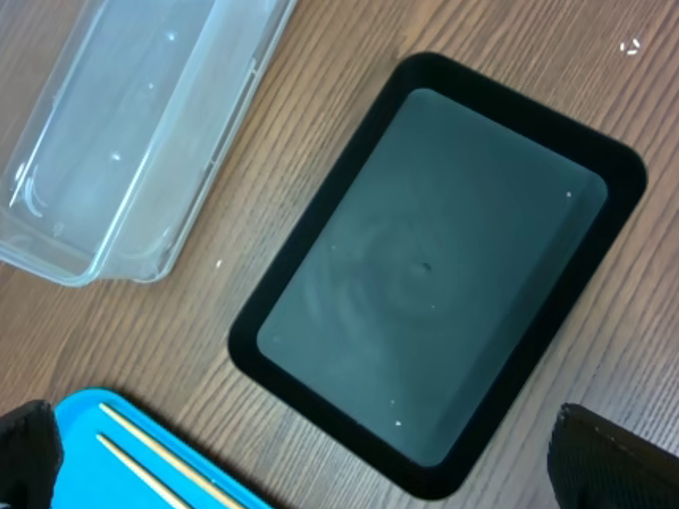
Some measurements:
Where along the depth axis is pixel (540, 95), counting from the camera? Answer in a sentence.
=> It's roughly 15.7 in from the lens.
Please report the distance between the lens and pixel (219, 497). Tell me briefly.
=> Estimated at 15.3 in.
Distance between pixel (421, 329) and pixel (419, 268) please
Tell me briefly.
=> Just about 1.8 in.
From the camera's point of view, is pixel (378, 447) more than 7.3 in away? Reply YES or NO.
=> YES
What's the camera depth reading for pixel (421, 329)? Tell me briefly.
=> Maybe 15.3 in.
